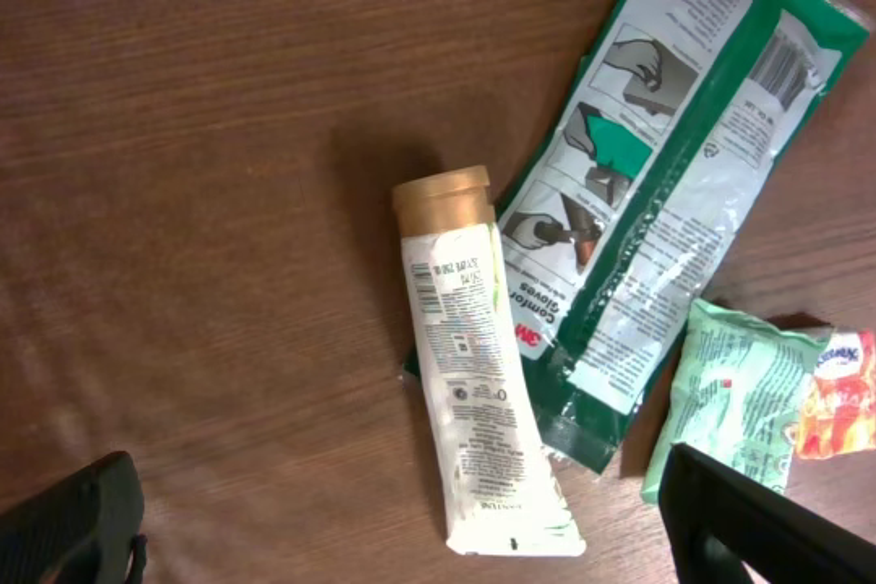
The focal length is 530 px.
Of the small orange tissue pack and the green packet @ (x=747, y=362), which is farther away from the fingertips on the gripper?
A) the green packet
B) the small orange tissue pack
B) the small orange tissue pack
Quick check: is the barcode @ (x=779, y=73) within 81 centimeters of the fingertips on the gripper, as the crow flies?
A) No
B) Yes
B) Yes
